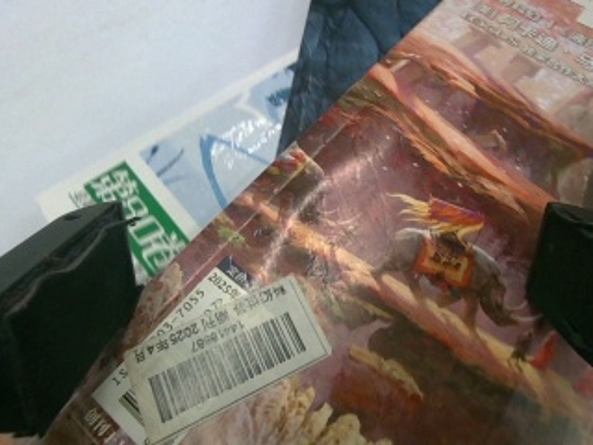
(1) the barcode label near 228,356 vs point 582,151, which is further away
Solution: point 582,151
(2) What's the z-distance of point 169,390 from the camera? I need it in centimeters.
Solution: 8.1 cm
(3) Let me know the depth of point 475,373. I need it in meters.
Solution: 0.079 m
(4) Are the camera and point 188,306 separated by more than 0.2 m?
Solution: no
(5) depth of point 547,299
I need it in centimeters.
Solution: 8.2 cm
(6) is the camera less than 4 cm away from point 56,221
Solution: no
